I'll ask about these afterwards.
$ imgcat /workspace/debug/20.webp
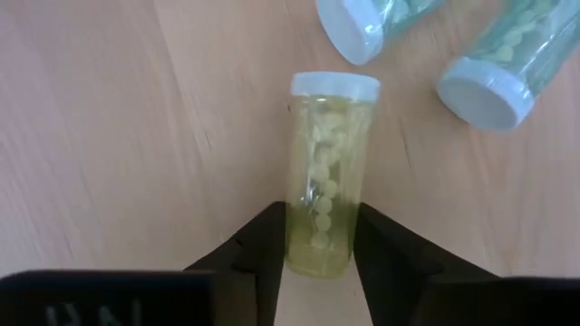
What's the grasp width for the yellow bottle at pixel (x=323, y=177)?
2.3 cm
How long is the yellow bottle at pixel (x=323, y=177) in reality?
6.3 cm
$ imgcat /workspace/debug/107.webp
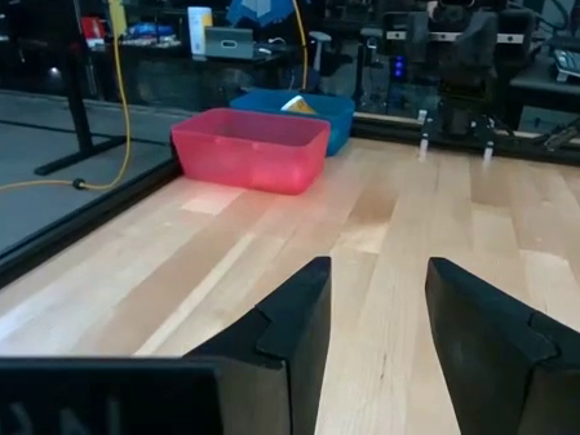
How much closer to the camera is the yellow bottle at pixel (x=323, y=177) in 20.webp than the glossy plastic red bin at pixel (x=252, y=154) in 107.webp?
42.1 cm
